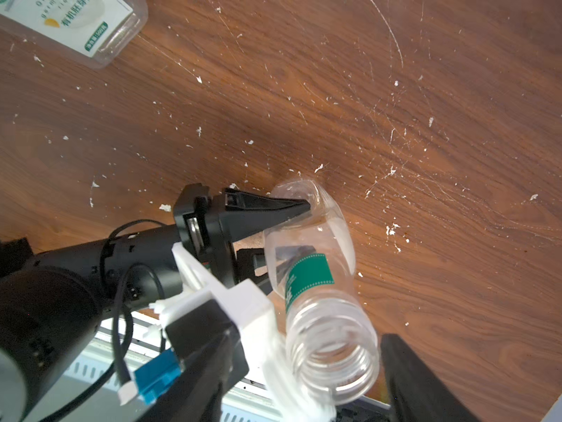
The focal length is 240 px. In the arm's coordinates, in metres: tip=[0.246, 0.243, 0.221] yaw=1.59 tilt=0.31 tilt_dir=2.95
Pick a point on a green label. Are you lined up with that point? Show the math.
Green label: pixel (101, 30)
Going straight down, the gripper lands at: (295, 316)
Error right in the image ≈ -0.171 m
Error up in the image ≈ 0.182 m
Image right, in the arm's axes = (cos(yaw), sin(yaw)) = (cos(1.59), sin(1.59)) = (-0.019, 1.000)
Image up, in the arm's axes = (-sin(yaw), cos(yaw)) = (-1.000, -0.019)
Move = error right × image right + error up × image up = -0.171 × (-0.019, 1.000) + 0.182 × (-1.000, -0.019) = (-0.179, -0.174) m
New position = tip + move = (0.246, 0.243) + (-0.179, -0.174) = (0.067, 0.069) m
Distance to move = √((-0.179)² + (-0.174)²) = 0.250 m
Lined up (within 0.02 m)? 0.250 ≥ 0.02, so no
